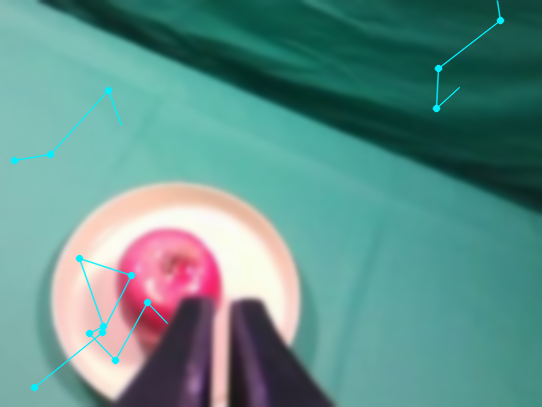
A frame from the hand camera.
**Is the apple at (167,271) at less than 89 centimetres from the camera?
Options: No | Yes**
Yes

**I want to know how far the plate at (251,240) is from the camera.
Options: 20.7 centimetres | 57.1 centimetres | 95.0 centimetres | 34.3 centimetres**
57.1 centimetres

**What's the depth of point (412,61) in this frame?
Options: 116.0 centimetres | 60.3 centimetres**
60.3 centimetres

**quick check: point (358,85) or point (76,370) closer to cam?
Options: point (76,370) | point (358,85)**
point (76,370)

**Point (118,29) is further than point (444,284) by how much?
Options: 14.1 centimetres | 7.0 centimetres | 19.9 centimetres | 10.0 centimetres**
10.0 centimetres

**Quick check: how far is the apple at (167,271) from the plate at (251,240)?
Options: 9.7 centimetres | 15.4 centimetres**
9.7 centimetres

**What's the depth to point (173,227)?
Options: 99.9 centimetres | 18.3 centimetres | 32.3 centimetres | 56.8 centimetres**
56.8 centimetres

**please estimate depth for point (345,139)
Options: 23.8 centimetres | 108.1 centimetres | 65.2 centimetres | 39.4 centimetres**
65.2 centimetres

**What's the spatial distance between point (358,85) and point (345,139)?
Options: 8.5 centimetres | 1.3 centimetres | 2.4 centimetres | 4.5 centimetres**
4.5 centimetres

